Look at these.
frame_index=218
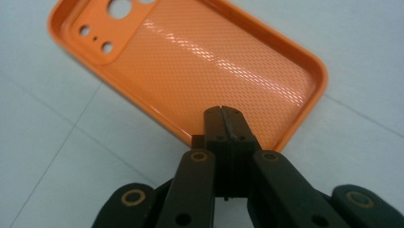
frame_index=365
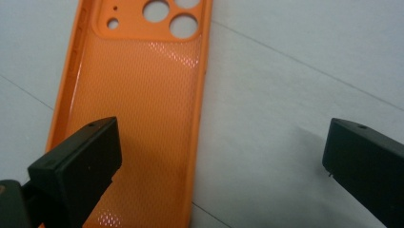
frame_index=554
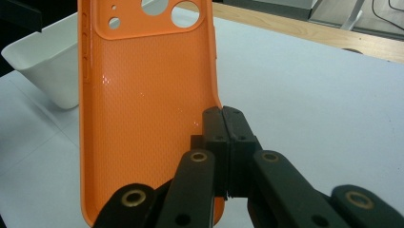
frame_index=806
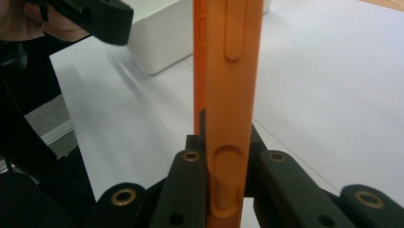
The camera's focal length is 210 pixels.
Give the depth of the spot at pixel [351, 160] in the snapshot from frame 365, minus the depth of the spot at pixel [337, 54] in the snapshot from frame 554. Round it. -28 cm
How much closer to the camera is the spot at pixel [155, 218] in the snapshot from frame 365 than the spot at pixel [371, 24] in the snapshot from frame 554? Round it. 128 cm
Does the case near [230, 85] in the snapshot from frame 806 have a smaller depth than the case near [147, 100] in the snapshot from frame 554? yep
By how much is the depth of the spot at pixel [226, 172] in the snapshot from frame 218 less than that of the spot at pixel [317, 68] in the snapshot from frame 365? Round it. 3 cm
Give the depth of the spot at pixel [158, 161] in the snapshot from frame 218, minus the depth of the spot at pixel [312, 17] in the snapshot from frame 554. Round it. -141 cm
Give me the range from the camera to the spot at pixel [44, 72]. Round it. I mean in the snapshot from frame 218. about 14 cm
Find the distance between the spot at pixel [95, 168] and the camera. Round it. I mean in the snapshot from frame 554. about 10 cm
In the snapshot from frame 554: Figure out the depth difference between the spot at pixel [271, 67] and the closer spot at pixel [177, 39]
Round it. about 23 cm
